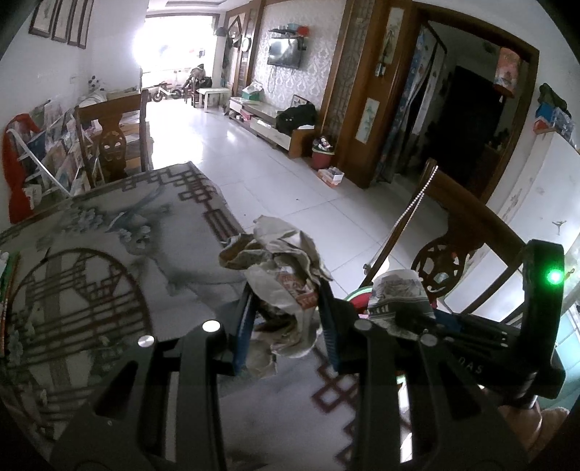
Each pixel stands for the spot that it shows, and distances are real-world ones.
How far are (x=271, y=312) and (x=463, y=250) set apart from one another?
651mm

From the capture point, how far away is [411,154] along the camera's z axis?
9.242 feet

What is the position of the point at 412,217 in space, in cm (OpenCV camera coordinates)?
(133.5, -10.5, 214.8)

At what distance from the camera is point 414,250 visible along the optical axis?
174.0 cm

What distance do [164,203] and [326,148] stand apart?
2103 millimetres

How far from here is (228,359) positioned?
6.3 centimetres

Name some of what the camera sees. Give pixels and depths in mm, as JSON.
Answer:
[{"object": "patterned table", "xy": [109, 261], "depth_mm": 336}, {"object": "crumpled paper wad", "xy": [283, 275], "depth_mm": 104}]

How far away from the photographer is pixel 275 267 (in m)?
0.11

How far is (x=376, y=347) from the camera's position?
6.3cm

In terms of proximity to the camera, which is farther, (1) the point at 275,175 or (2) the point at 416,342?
(1) the point at 275,175

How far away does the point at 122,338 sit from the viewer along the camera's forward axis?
243mm

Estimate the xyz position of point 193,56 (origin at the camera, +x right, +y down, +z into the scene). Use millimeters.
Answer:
(-2117, -3807, 3551)

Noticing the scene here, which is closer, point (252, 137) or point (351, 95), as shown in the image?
point (351, 95)

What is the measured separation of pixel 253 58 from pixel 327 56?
1.77 metres

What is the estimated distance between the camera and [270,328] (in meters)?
0.11

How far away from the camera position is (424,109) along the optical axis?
2.26 metres

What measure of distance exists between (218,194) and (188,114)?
13.204 ft

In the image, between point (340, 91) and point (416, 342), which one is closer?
point (416, 342)
